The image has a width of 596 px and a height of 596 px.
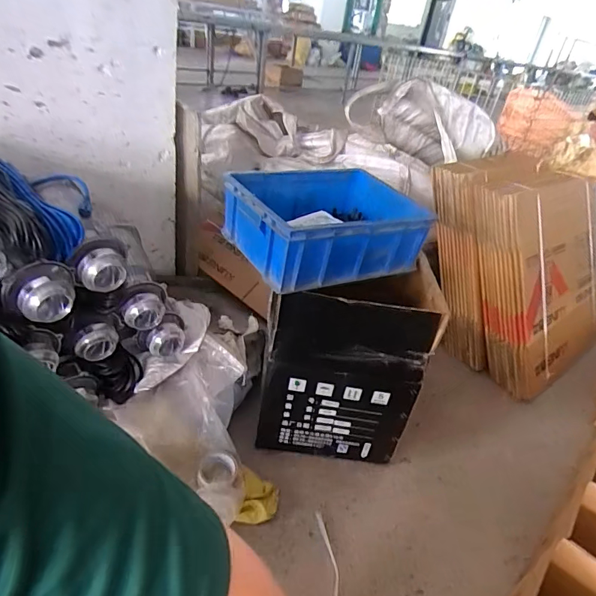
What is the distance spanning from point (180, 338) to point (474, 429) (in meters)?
0.882

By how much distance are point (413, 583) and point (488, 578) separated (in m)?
0.169

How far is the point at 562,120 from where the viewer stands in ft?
6.900

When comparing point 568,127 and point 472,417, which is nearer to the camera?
point 472,417

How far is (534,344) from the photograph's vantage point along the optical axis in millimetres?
1378

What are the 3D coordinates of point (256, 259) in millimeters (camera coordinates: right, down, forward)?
(-89, -81, 931)

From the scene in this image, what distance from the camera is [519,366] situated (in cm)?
139.9

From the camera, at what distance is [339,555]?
3.004ft

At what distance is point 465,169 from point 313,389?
0.888m

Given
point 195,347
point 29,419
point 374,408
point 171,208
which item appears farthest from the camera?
point 171,208

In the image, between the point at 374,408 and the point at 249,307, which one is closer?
the point at 374,408

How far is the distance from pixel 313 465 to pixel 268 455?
0.116 meters

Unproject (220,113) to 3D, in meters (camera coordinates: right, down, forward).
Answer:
(-0.347, -0.824, 1.947)

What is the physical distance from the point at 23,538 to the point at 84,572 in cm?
3.5

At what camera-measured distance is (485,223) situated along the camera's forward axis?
1.344 meters

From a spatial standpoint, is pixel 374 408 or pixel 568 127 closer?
pixel 374 408

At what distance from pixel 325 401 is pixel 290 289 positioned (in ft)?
1.005

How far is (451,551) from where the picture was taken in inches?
37.81

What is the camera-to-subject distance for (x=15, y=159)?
99.1 centimetres

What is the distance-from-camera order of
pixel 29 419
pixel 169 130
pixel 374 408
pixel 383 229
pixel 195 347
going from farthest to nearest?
pixel 169 130 → pixel 195 347 → pixel 374 408 → pixel 383 229 → pixel 29 419

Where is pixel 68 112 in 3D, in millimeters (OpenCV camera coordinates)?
(-546, -441, 1036)

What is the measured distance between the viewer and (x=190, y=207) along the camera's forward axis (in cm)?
137.5

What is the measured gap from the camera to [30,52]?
931 millimetres
